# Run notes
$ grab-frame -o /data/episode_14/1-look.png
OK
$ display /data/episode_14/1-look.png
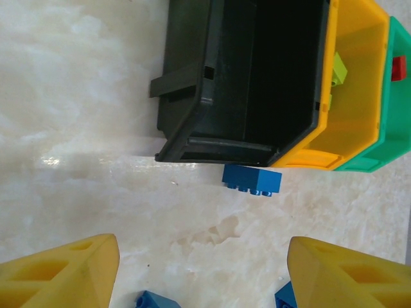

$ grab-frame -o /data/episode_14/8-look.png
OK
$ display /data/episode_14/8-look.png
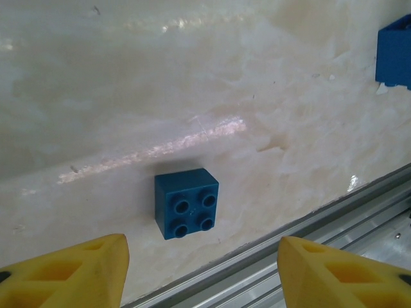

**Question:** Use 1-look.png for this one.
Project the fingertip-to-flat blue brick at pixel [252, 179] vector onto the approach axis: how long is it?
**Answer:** 4.9 in or so.

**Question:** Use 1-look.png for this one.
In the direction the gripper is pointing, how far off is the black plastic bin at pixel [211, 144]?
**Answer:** Looks like 4.3 in.

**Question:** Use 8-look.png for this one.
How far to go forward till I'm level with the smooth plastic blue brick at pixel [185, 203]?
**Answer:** Approx. 1.6 in.

